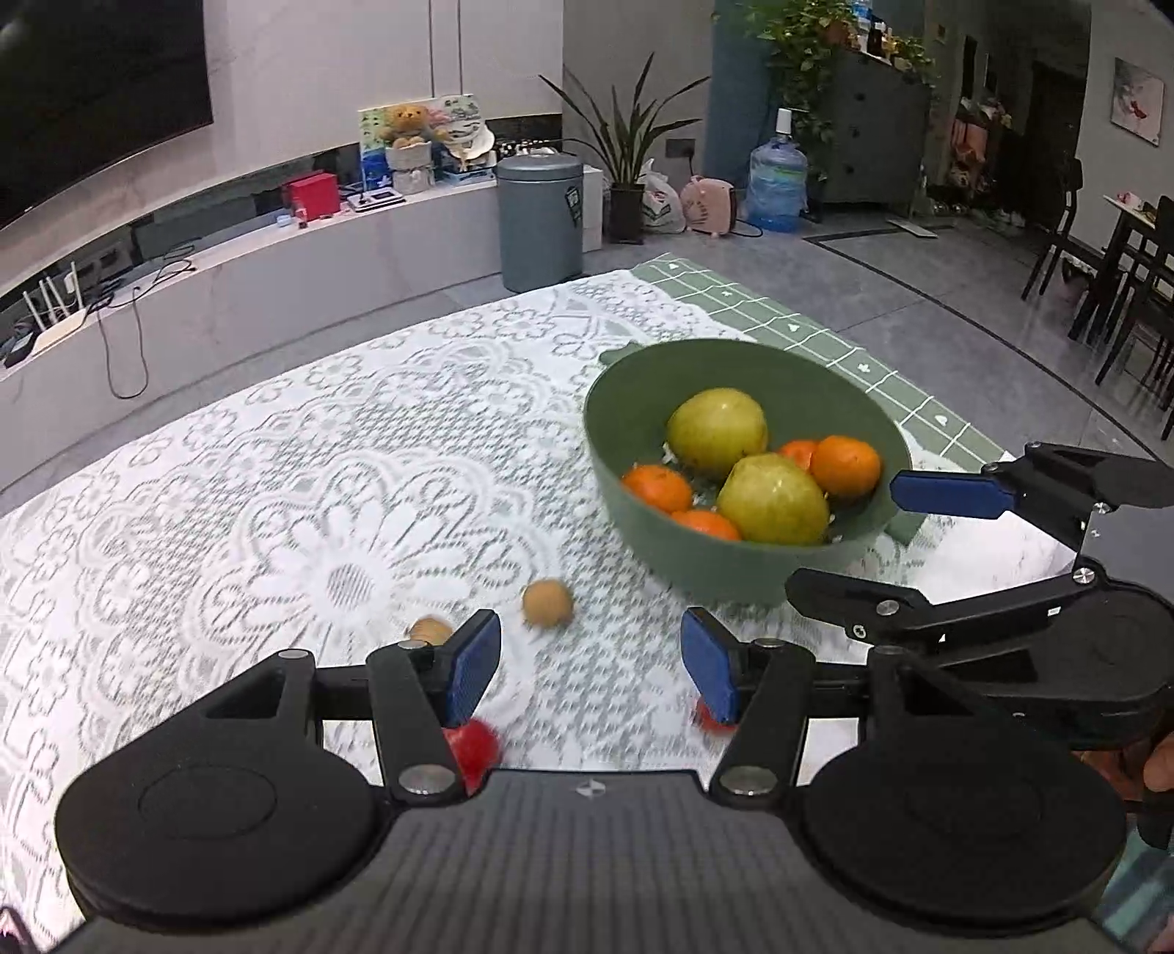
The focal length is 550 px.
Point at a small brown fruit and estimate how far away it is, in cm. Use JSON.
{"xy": [548, 604], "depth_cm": 28.6}
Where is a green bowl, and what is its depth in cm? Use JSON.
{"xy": [805, 398], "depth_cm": 36.6}
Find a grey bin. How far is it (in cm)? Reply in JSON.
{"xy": [540, 190], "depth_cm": 132.7}
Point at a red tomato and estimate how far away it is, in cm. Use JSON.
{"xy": [475, 746], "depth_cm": 22.6}
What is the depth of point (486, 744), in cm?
22.9
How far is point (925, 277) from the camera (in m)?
1.978
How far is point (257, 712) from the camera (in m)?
0.077
